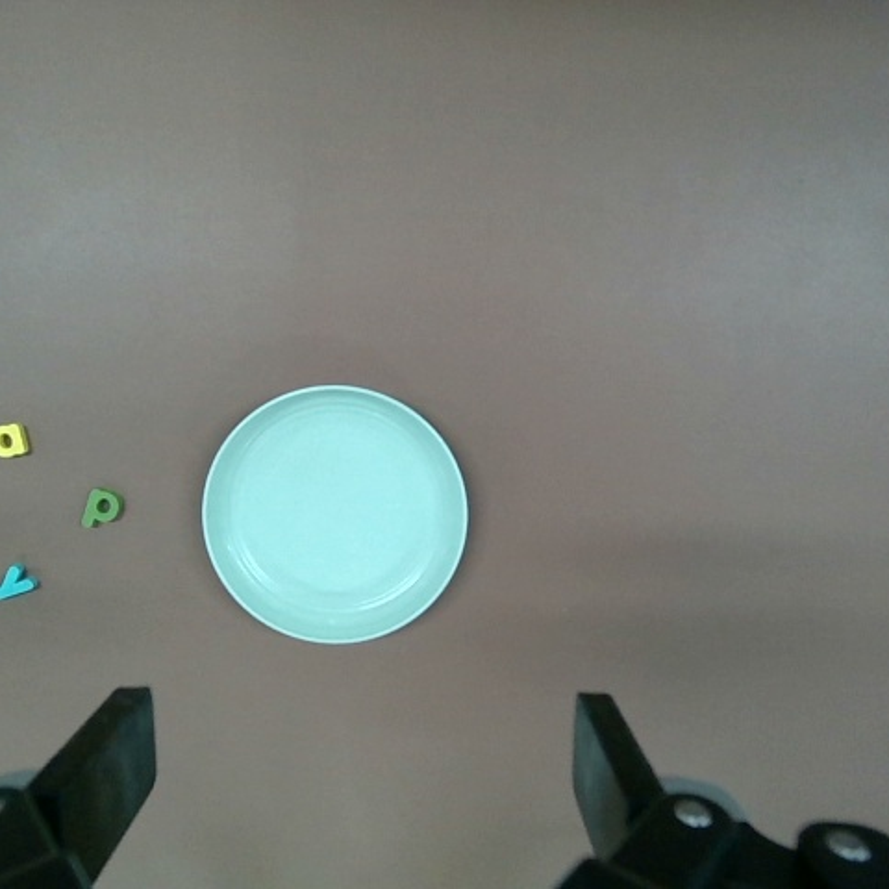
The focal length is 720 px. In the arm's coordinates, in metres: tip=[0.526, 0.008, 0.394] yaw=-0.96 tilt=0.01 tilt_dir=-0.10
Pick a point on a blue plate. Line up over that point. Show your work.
Blue plate: pixel (332, 495)
Spot straight below the gripper: (394, 471)
Gap right in the picture ≈ -0.048 m
Gap up in the picture ≈ -0.019 m
Picture right, in the arm's axes = (cos(yaw), sin(yaw)) = (cos(-0.96), sin(-0.96)) = (0.574, -0.819)
Picture up, in the arm's axes = (-sin(yaw), cos(yaw)) = (0.819, 0.574)
Move = gap right * picture right + gap up * picture up = -0.048 * (0.574, -0.819) + (-0.019) * (0.819, 0.574) = (-0.043, 0.028) m
New position = tip + move = (0.526, 0.008) + (-0.043, 0.028) = (0.483, 0.036) m
Distance to move = sqrt((-0.043)^2 + 0.028^2) = 0.051 m
Already lined up (within 0.02 m)? 0.051 >= 0.02, so no
